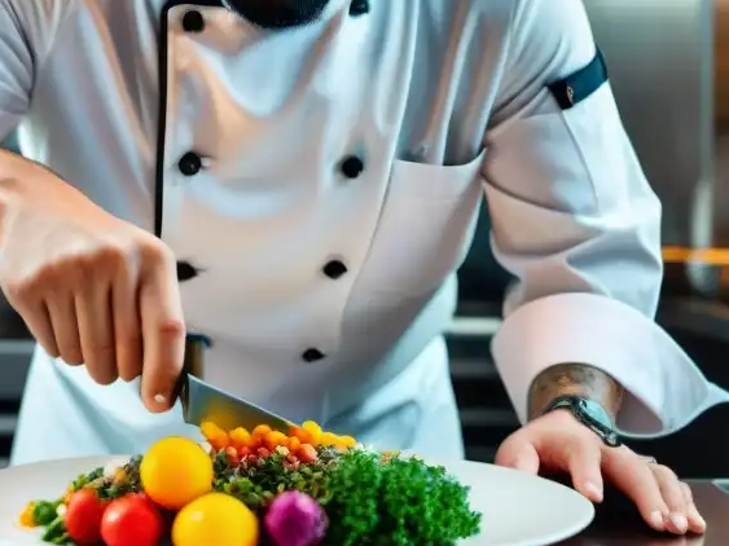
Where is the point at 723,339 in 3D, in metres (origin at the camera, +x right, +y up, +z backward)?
(0.80, -0.15, -3.15)

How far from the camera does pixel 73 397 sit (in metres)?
1.84

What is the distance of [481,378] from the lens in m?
3.01

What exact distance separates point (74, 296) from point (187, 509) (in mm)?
163

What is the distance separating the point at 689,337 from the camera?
10.8 ft

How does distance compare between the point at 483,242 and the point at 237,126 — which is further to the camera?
the point at 483,242

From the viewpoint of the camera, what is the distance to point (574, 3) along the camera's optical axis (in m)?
1.65

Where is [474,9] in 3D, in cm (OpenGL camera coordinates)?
(13, 30, -158)

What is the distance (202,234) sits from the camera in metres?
1.62

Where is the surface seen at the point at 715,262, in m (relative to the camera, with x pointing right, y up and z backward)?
(0.87, 0.03, -3.47)

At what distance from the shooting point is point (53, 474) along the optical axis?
111cm

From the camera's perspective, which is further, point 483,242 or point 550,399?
point 483,242

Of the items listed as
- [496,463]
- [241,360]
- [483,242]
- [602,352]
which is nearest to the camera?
[496,463]

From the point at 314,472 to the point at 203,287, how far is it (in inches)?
30.7

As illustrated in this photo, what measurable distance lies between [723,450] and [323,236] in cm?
176

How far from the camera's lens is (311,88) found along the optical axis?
1554 millimetres

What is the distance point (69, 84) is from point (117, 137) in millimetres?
85

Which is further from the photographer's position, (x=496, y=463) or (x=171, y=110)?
(x=171, y=110)

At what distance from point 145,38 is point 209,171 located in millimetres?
170

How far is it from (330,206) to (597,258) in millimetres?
317

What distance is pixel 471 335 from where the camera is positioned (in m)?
3.05

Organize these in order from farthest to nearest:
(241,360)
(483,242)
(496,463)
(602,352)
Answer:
(483,242)
(241,360)
(602,352)
(496,463)

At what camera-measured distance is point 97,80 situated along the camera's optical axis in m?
1.57
